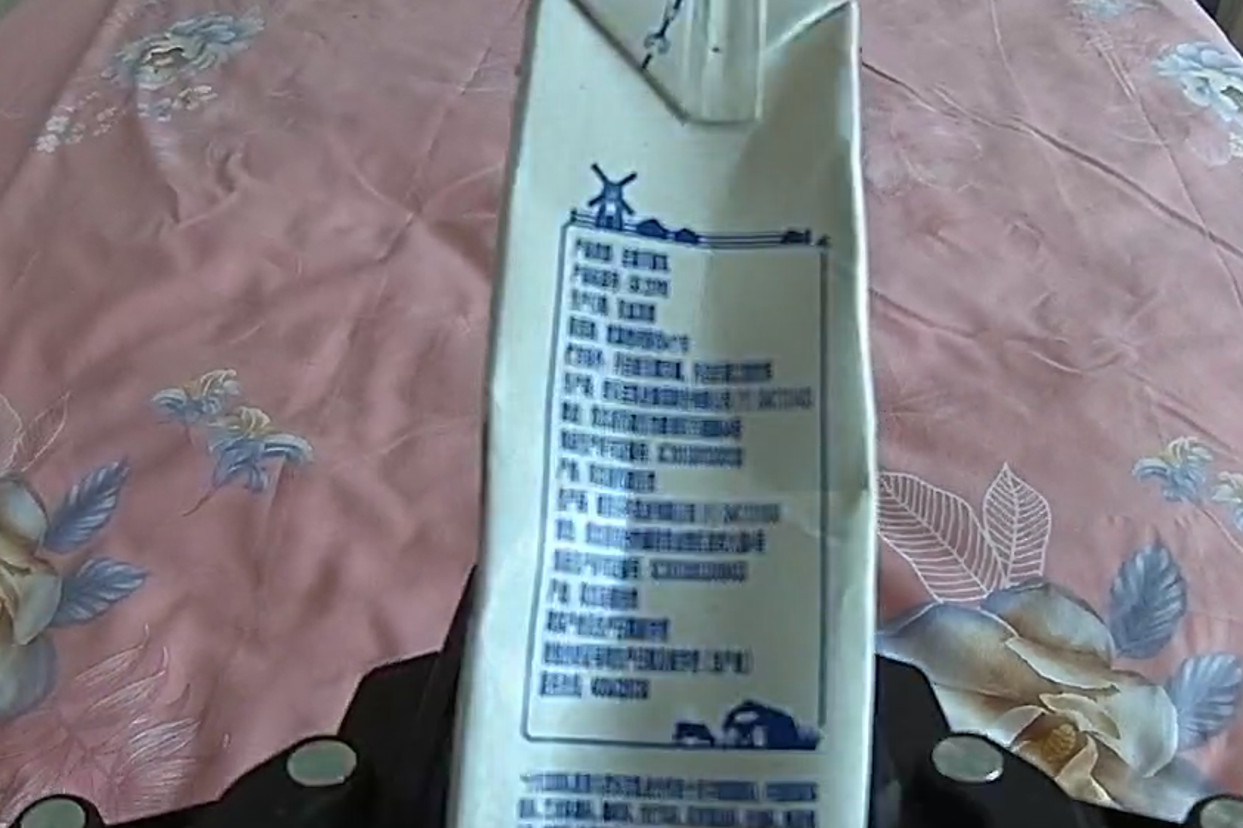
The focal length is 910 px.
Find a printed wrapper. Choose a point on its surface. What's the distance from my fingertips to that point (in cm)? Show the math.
Where the fingertips would meet: at (646, 624), depth ≈ 12.9 cm
Printed wrapper: at (662, 769), depth ≈ 7.2 cm
Ahead = object depth - fingertip depth = 7.2 - 12.9 = -5.7 cm
Right of the fingertips ≈ 0.1 cm
Down from the fingertips ≈ -0.3 cm
Total distance = √(ahead² + right² + down²) = √((-5.7)² + 0.1² + (-0.3)²) = 5.7 cm
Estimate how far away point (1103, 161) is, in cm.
71.2
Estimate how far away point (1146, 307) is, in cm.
58.0
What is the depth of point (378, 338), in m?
0.577
